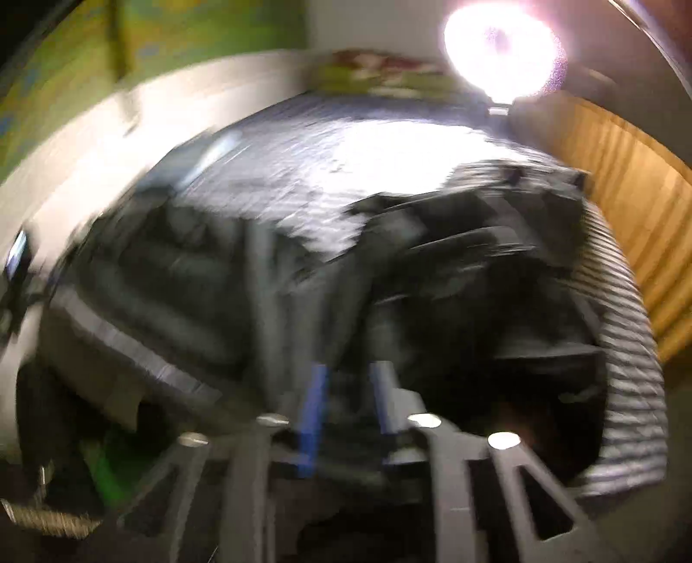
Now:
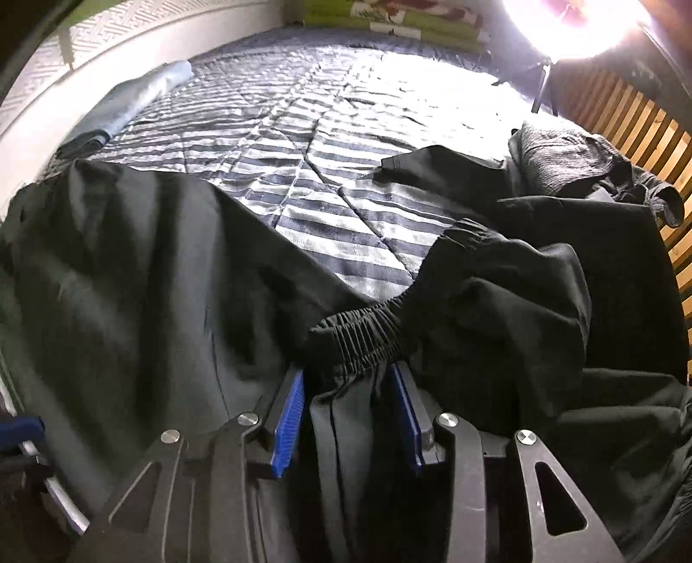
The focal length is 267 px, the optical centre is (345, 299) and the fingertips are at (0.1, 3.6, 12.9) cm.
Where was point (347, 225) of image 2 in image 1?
[316, 247]
